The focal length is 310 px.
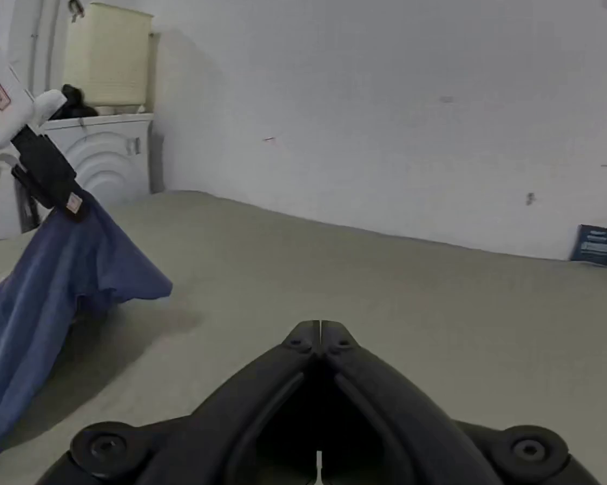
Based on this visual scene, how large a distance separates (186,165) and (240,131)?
361 mm

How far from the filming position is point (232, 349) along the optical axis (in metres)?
0.472

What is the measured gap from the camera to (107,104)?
3.523 ft

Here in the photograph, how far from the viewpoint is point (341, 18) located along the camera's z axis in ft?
2.832

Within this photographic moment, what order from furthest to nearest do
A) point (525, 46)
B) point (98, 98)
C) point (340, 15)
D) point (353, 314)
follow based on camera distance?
1. point (98, 98)
2. point (340, 15)
3. point (525, 46)
4. point (353, 314)

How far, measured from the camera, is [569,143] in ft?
2.303

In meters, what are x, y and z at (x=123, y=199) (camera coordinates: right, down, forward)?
(-0.807, -0.164, 1.223)

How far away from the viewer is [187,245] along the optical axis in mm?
816

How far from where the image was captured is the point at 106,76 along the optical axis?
101.9 cm

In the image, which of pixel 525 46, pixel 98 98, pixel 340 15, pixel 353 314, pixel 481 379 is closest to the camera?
pixel 481 379

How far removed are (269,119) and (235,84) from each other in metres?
0.227

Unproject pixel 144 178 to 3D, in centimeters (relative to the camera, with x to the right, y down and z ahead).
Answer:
(-75.1, -27.3, 130.5)

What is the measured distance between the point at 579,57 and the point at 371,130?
783 millimetres

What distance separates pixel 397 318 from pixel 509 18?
0.965 metres

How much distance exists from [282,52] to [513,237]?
3.527 feet

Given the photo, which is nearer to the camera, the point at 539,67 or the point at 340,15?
the point at 539,67

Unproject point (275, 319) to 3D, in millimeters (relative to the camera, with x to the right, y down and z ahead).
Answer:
(-51, 142, 555)

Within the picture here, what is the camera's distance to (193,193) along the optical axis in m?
1.320

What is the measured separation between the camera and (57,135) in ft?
2.744

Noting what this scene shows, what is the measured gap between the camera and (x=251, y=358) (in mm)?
459

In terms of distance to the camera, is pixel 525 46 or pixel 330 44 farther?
pixel 330 44

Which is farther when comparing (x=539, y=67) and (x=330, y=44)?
(x=330, y=44)

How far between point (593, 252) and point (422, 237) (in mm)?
661
